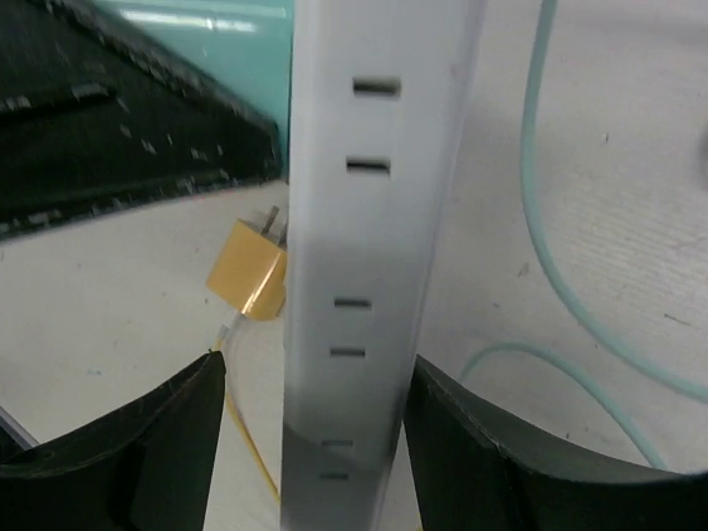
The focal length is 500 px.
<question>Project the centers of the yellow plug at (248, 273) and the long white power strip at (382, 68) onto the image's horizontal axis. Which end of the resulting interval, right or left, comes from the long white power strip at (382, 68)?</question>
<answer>right</answer>
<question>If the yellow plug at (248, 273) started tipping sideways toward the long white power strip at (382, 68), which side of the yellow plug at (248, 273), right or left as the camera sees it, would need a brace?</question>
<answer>right</answer>
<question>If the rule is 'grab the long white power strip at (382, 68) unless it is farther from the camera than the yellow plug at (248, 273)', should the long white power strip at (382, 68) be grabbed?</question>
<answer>yes</answer>
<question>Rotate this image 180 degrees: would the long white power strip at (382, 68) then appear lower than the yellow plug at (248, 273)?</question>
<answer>yes</answer>
